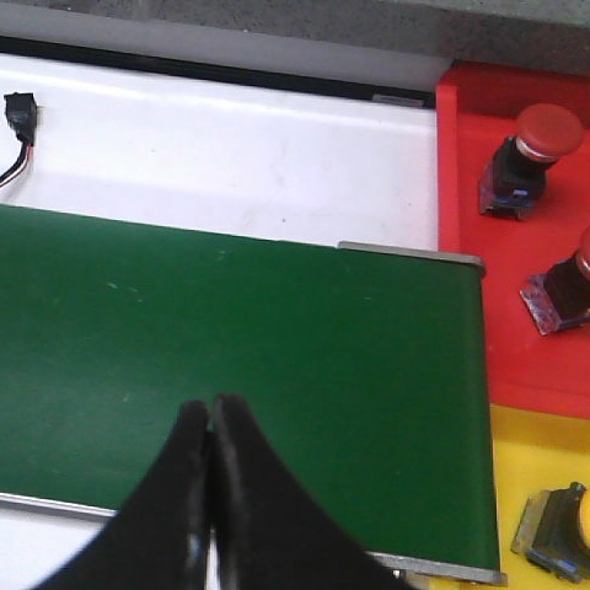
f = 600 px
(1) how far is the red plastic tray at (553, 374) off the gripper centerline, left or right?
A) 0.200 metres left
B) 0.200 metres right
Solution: B
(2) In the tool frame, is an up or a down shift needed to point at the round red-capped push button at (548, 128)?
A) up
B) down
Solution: A
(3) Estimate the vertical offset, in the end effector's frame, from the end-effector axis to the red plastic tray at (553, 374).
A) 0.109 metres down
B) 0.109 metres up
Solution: A
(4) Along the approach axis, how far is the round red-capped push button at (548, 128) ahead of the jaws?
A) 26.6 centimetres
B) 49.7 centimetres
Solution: A
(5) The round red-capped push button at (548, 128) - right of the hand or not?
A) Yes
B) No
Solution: A
